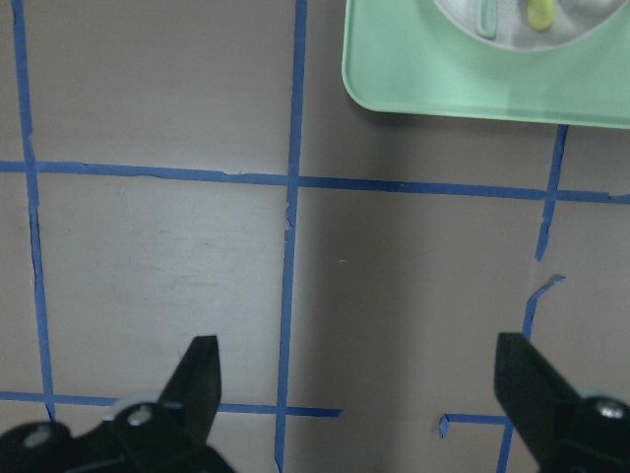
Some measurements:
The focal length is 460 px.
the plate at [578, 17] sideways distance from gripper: Right 19.4cm.
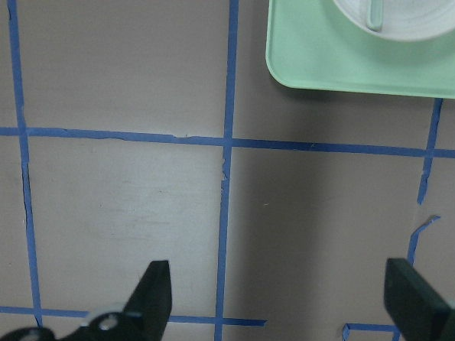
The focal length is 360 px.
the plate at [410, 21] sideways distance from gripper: Right 15.5cm.
